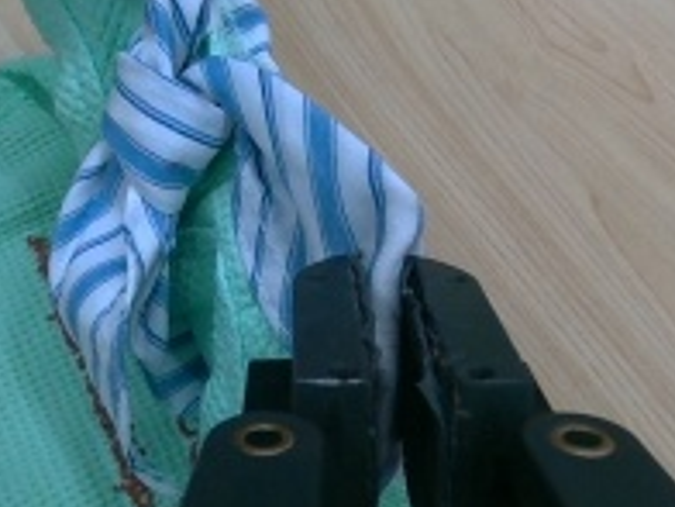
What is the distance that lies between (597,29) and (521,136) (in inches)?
2.52

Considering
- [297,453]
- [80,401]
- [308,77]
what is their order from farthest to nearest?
[308,77] → [80,401] → [297,453]

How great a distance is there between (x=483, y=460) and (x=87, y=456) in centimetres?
12.5

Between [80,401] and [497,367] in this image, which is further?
[80,401]

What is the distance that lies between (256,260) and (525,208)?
152 mm

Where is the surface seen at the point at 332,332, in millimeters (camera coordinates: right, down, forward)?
(-1, 8, 77)

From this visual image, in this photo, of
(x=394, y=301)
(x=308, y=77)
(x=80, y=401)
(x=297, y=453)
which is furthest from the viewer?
(x=308, y=77)

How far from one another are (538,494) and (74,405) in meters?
0.138

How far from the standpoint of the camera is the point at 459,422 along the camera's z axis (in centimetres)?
7.0

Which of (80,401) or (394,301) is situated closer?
(394,301)

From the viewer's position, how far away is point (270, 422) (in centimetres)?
6.8

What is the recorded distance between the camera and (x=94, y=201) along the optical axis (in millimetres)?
106

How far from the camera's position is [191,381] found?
0.107 m

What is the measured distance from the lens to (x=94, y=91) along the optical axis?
0.121 meters

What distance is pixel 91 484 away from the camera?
0.167m

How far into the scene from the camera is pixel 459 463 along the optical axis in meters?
0.071

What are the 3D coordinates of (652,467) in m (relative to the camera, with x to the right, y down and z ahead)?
(0.027, 0.019, 0.065)

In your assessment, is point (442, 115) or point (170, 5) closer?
point (170, 5)

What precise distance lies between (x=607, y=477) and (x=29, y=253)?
0.168m

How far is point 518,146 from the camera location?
24.4 centimetres

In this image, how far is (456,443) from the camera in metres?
0.071

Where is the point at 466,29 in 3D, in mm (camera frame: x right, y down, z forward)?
(45, -79, 266)

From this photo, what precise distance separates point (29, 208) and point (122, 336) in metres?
0.117
